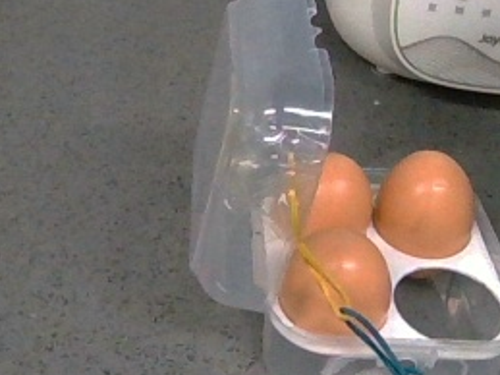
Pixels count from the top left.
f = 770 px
### How about the egg at x=425, y=203, does it exceed 100 millimetres across? (Y/N)
N

### The box at x=454, y=321 to the egg at x=425, y=203, how far? Give it in millimetres. Use a full sentence.
The actual distance between the box at x=454, y=321 and the egg at x=425, y=203 is close to 46 millimetres.

### Say the depth of the egg at x=425, y=203. Give it in millimetres. Use a full sentence.
Along the camera's viewing axis, the egg at x=425, y=203 is 310 millimetres out.

